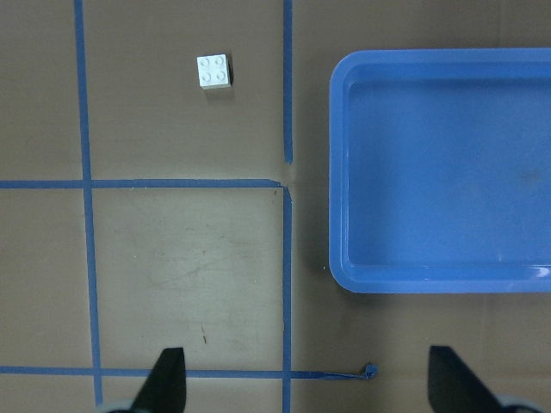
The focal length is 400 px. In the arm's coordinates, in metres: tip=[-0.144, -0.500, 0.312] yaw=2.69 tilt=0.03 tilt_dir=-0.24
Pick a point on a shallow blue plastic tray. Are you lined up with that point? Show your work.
Shallow blue plastic tray: pixel (441, 139)
Spot straight below the gripper: (296, 225)
Gap right in the picture: about 0.167 m
Gap up in the picture: about 0.100 m
Picture right, in the arm's axes = (cos(yaw), sin(yaw)) = (cos(2.69), sin(2.69)) = (-0.900, 0.436)
Picture up, in the arm's axes = (-sin(yaw), cos(yaw)) = (-0.436, -0.900)
Move = gap right * picture right + gap up * picture up = 0.167 * (-0.900, 0.436) + 0.100 * (-0.436, -0.900) = (-0.194, -0.017) m
Target = tip + move = (-0.144, -0.500) + (-0.194, -0.017) = (-0.338, -0.517) m
Length of the move = sqrt((-0.194)^2 + (-0.017)^2) = 0.195 m
Lined up (within 0.02 m)? 0.195 >= 0.02, so no
